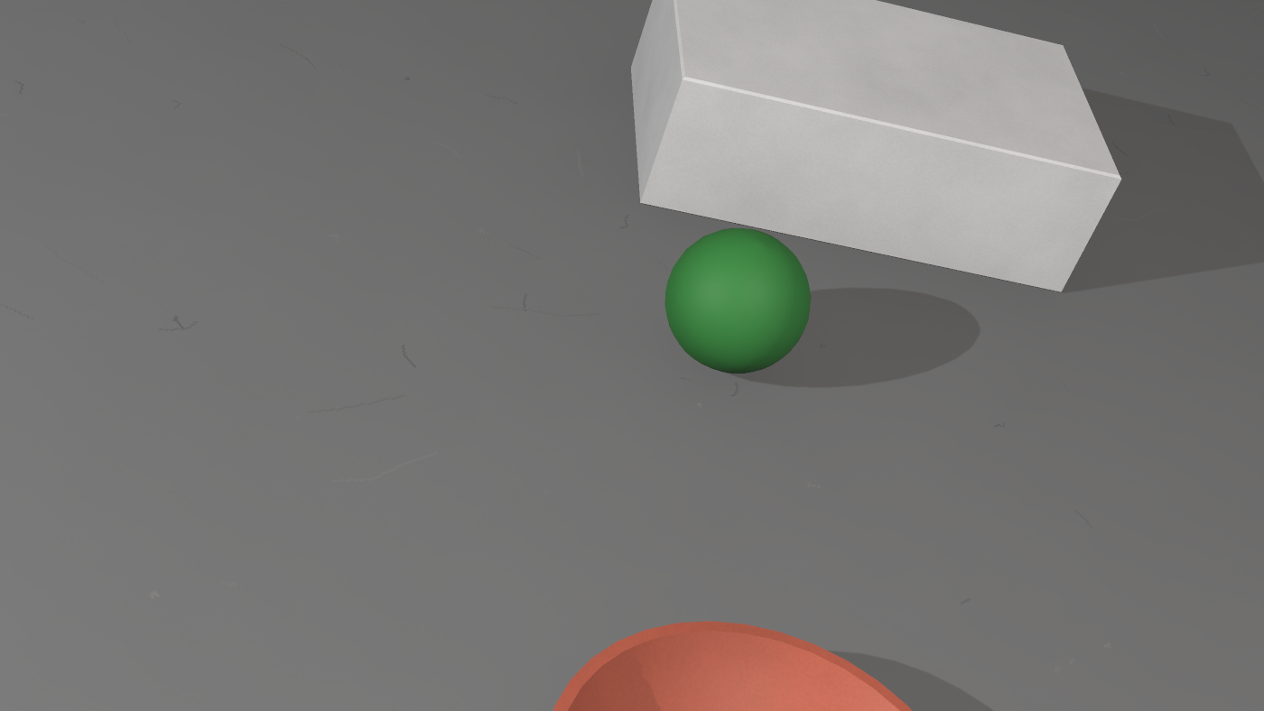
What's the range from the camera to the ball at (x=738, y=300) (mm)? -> 513 mm
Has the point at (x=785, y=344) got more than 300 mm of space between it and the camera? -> yes
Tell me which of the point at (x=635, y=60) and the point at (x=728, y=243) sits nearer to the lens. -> the point at (x=728, y=243)
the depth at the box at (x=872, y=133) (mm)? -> 585 mm
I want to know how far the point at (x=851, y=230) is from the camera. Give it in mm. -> 609 mm
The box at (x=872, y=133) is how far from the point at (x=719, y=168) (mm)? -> 51 mm
